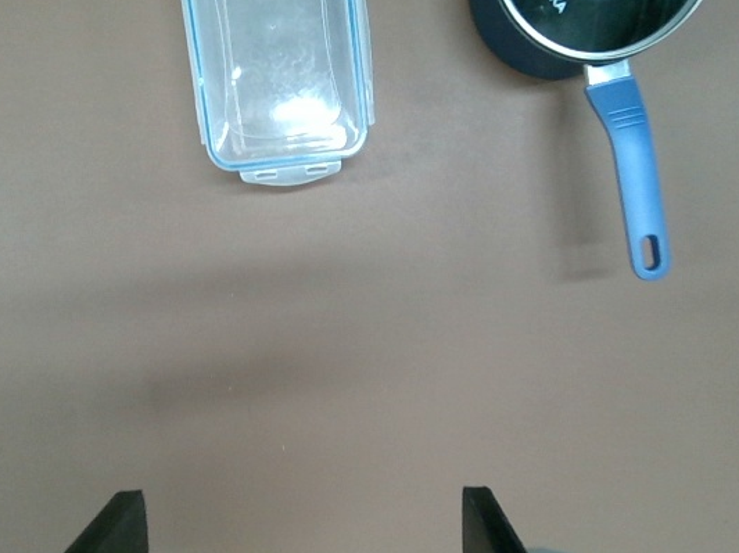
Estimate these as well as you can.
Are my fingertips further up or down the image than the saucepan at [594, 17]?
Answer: down
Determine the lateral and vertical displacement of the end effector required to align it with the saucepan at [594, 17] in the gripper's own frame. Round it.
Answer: right 21 cm; up 25 cm
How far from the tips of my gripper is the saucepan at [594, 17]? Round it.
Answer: 42 cm
